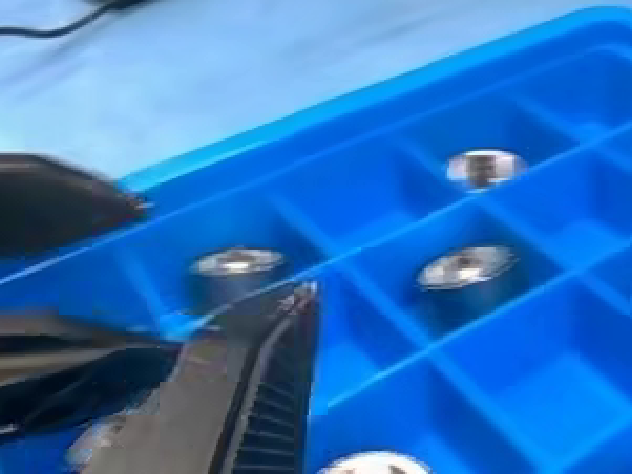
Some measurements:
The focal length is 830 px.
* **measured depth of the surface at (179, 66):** 46.1 centimetres
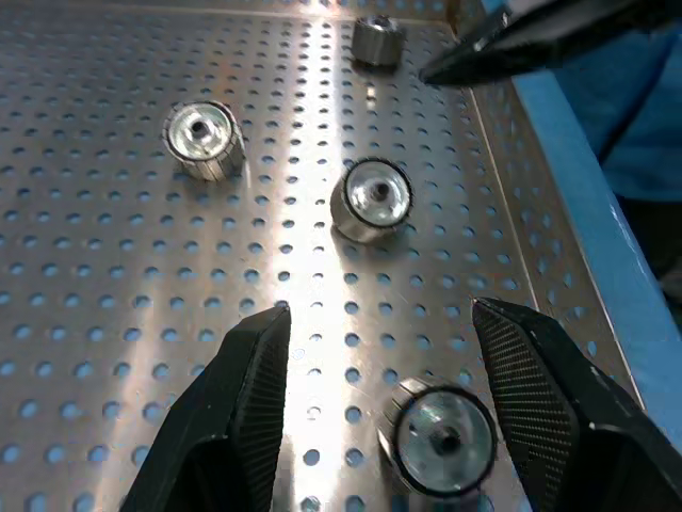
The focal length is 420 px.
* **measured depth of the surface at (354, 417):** 16.2 centimetres
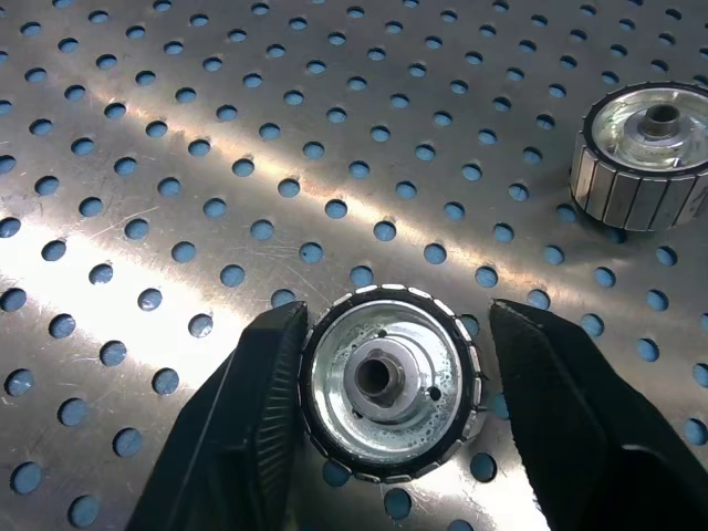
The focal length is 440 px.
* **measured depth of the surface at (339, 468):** 10.0 centimetres
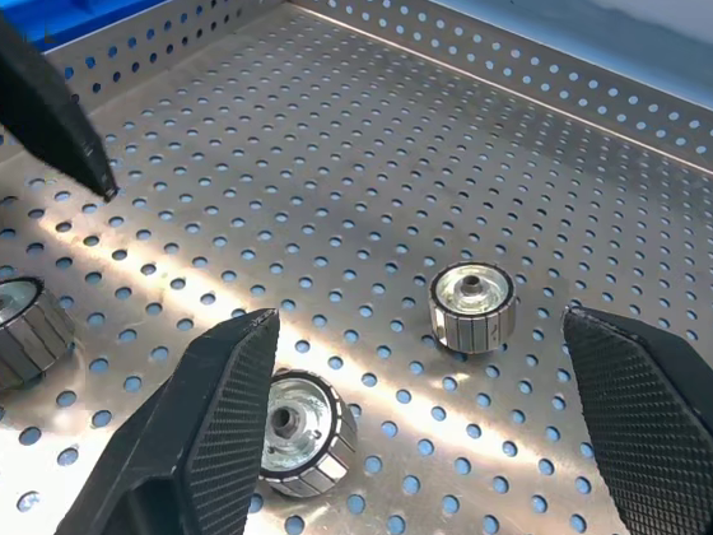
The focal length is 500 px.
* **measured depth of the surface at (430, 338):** 24.0 centimetres
